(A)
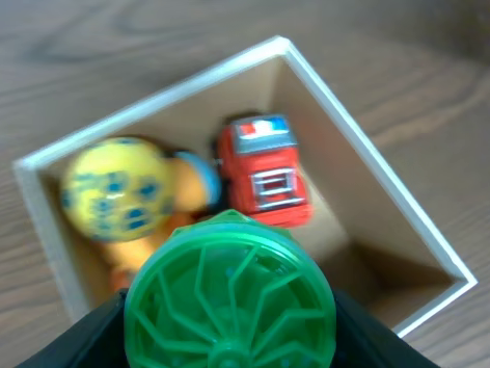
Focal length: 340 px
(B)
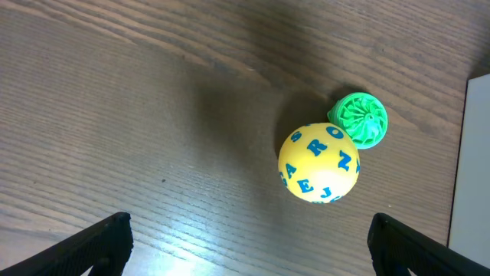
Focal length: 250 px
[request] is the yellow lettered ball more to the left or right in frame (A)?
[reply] left
